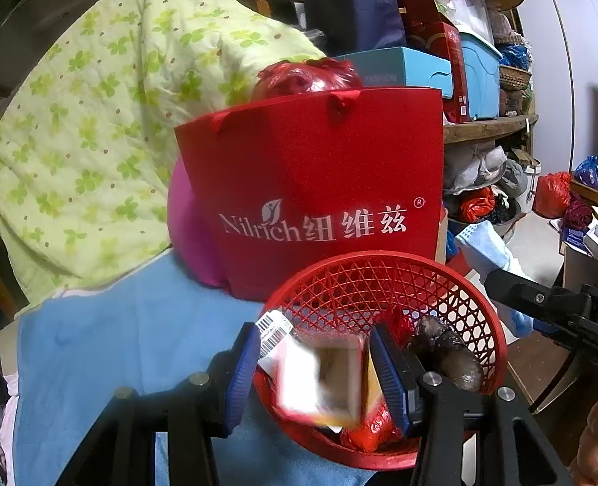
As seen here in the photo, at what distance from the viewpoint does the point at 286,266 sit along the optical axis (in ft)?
1.214

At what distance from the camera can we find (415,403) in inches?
2.56

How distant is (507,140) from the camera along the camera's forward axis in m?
1.322

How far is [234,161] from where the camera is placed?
0.286 meters

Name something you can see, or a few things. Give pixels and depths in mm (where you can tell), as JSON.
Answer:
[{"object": "red paper bag", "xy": [313, 182], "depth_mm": 276}, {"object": "red wrapper", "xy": [368, 430], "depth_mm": 170}, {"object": "red mesh basket", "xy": [398, 259]}, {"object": "orange-and-white carton", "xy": [321, 379]}, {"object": "pink cushion", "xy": [193, 233], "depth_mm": 499}, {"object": "barcoded box", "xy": [274, 336], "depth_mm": 187}]

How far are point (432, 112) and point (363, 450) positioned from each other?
32.5 cm

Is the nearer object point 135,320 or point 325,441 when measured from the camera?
point 325,441

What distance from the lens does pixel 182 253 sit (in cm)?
57.4

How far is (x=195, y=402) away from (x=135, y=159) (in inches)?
41.74

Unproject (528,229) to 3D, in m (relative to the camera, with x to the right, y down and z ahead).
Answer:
(1.387, -0.116, 1.141)

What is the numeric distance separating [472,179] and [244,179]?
103.1 cm

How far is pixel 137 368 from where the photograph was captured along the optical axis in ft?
1.206

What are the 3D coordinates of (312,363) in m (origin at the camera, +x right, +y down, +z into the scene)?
(0.006, 0.053, 0.107)

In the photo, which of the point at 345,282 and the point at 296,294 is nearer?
the point at 296,294

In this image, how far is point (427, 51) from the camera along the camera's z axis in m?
0.518

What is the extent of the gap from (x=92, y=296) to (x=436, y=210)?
90.3cm

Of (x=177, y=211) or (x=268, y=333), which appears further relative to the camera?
(x=177, y=211)

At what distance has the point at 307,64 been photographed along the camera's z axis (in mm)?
434
